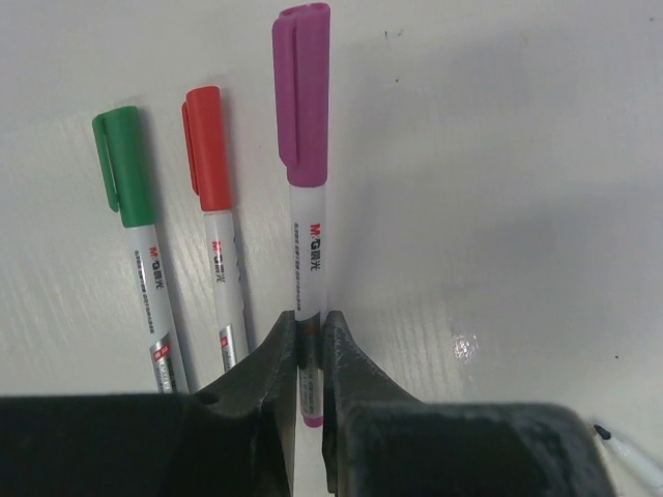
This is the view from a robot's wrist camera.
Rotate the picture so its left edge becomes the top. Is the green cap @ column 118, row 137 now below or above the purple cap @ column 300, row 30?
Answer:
above
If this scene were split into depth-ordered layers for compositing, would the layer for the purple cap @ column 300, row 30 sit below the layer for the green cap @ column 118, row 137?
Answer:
no
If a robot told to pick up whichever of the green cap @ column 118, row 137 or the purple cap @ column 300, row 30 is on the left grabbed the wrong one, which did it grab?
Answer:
the purple cap
